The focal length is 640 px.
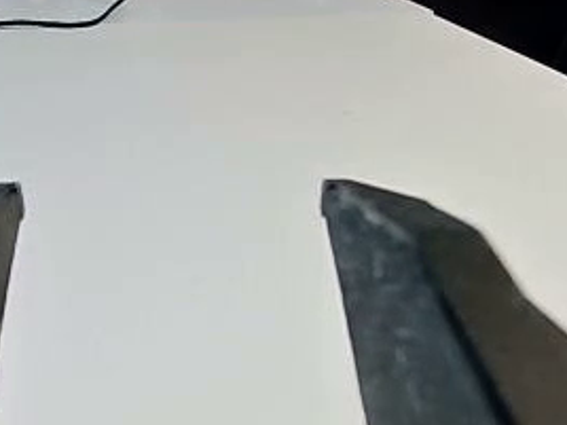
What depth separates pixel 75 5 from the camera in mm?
507

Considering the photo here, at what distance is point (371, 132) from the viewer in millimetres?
356

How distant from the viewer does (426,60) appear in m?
0.469

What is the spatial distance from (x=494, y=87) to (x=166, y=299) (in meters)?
0.297

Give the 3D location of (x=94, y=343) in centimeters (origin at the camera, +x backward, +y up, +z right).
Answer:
(-20.3, -4.2, -6.1)

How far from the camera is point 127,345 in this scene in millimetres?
204

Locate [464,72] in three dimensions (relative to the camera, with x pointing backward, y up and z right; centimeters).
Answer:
(-45.4, 9.6, 12.2)

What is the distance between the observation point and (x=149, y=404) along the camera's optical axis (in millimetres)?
186

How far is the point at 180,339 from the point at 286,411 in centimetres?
4.1

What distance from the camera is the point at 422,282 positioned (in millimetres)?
70

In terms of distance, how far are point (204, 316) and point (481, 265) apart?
0.158 metres

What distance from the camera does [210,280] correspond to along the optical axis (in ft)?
0.769

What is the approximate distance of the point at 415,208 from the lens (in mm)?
84

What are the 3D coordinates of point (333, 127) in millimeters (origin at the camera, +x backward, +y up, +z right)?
(-354, 46, 27)

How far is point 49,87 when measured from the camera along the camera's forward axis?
0.364m
